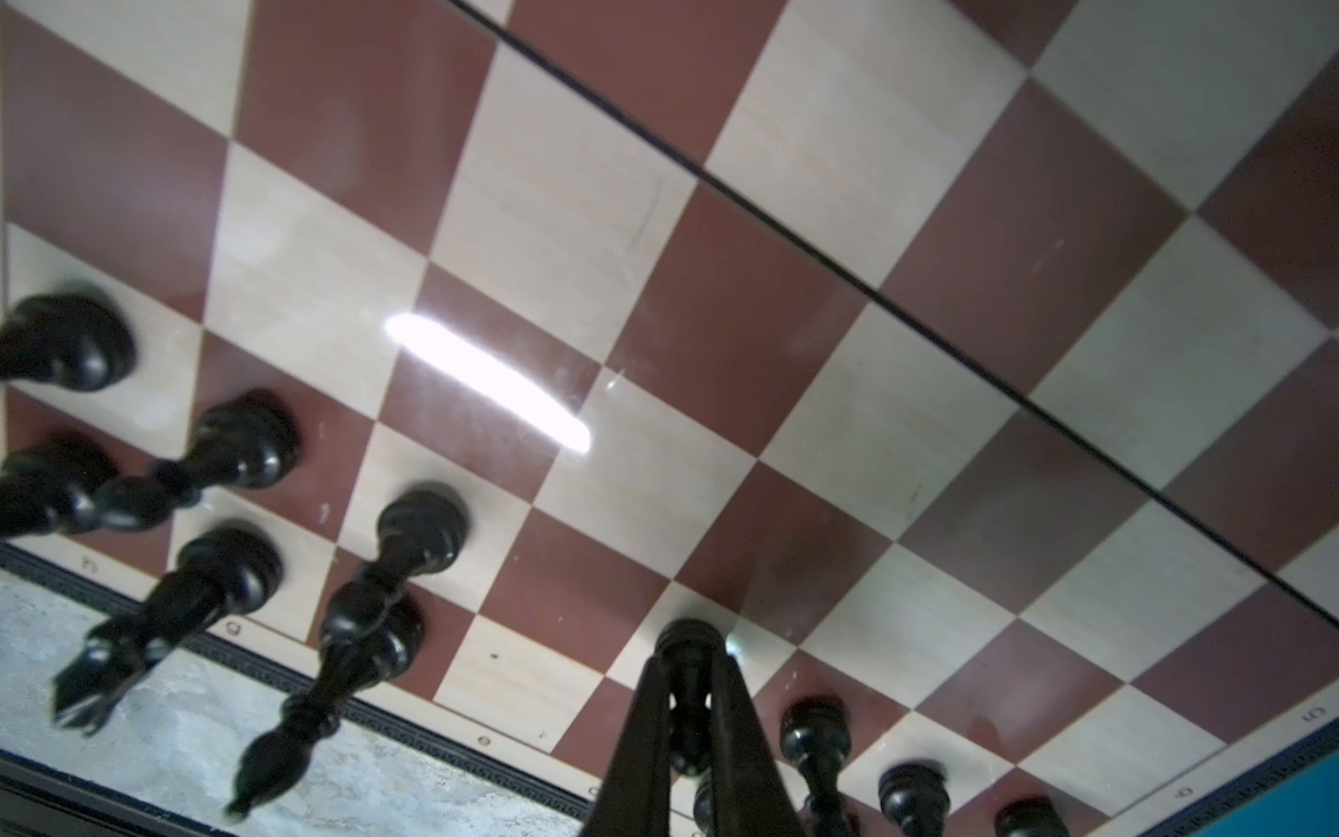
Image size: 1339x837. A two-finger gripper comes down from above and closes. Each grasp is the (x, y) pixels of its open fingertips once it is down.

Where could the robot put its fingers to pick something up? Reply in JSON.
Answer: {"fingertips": [[325, 479], [490, 604]]}

